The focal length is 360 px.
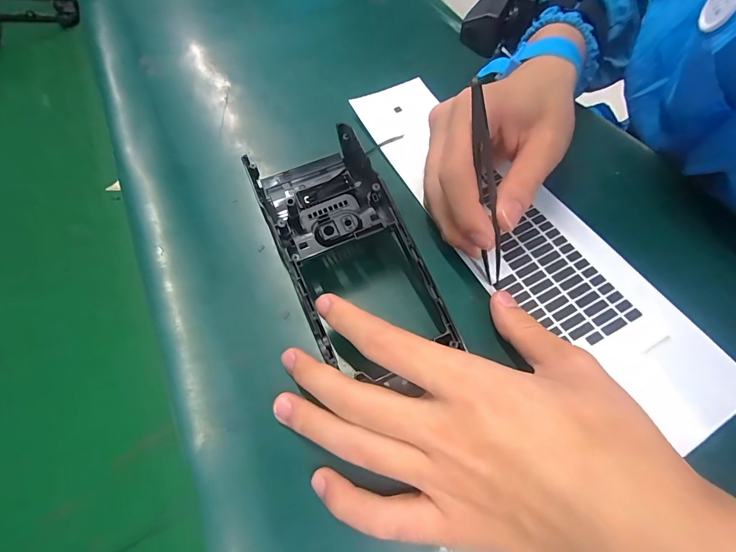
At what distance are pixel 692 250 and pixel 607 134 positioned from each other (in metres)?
0.099

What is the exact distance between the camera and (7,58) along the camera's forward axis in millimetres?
376

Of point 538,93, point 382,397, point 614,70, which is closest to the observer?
point 382,397

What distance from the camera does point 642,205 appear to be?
0.256 metres

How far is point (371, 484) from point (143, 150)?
294 millimetres

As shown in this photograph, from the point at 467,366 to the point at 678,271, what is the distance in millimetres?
177

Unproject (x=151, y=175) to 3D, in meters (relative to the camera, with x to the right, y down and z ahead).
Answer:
(-0.167, -0.077, 0.269)

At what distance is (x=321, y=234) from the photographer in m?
0.206

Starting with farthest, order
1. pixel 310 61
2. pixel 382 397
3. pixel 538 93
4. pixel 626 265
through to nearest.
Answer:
pixel 310 61 → pixel 626 265 → pixel 538 93 → pixel 382 397

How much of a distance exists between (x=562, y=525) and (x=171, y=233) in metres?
0.269

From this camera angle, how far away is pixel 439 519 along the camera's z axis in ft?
0.495

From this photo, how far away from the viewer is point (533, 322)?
0.622 ft

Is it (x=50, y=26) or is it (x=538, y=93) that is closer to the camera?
(x=538, y=93)

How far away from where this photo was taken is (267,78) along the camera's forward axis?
0.340m

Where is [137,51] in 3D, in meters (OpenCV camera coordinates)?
(-0.241, -0.234, 0.364)

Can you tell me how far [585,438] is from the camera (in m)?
0.135

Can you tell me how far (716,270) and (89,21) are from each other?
647mm

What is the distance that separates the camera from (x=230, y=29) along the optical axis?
383 millimetres

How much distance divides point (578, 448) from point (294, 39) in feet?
1.388

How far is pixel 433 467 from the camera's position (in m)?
0.152

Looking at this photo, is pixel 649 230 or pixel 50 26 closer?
pixel 649 230

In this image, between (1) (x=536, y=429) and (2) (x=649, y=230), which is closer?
(1) (x=536, y=429)

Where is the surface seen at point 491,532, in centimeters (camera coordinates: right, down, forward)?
(4.7, 9.9, 14.1)
